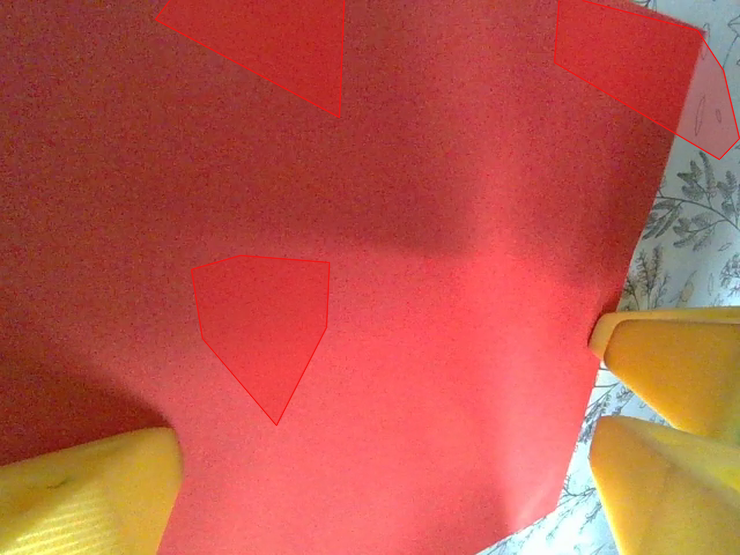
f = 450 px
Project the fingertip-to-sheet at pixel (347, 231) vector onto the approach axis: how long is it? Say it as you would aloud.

twenty-five millimetres

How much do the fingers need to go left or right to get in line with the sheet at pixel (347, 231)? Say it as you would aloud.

left eight millimetres

